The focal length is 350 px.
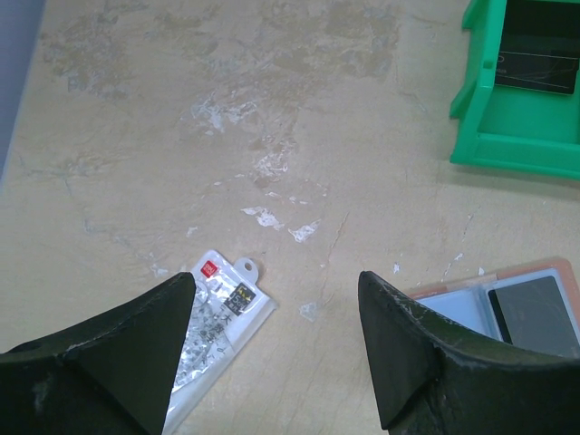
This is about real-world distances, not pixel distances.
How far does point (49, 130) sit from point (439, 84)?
40.2cm

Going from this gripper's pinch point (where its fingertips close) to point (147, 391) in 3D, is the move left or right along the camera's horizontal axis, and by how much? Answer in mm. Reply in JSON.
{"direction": "left", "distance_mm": 33}

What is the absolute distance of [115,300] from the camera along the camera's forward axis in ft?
1.10

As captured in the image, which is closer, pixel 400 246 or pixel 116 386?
pixel 116 386

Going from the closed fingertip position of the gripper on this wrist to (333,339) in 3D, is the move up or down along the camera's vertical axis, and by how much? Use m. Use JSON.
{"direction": "down", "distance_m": 0.078}

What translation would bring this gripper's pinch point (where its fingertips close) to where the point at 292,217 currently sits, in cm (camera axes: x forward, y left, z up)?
(17.8, -0.6, 2.7)

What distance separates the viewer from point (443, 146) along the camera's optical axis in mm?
319

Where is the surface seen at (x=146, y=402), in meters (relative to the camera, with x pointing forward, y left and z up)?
(0.098, 0.041, -0.051)

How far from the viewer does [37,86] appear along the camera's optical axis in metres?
0.38

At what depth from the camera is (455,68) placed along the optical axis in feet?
1.08

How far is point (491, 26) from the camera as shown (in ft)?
0.82

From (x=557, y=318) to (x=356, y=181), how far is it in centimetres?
19.6

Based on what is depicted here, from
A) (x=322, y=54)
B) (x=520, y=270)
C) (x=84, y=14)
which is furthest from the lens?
(x=84, y=14)

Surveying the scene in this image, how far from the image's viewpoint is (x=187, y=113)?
1.165 feet

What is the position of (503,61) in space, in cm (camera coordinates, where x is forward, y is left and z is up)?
(31.4, -18.8, 14.3)

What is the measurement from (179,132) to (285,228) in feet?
0.48

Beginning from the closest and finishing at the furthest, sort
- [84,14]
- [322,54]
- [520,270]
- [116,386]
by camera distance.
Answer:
[116,386]
[520,270]
[322,54]
[84,14]

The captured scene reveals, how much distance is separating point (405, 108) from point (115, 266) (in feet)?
1.03

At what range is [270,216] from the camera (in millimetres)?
328

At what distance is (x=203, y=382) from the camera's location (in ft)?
1.02

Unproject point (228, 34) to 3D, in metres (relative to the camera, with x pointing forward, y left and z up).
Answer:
(0.363, 0.068, 0.193)

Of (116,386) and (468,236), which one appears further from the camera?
(468,236)

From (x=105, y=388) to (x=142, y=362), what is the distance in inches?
0.76

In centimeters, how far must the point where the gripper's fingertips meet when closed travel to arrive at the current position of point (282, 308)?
17.5

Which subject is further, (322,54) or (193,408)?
(322,54)

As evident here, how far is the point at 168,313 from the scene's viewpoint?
0.11m

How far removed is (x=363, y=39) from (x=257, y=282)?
10.09 inches
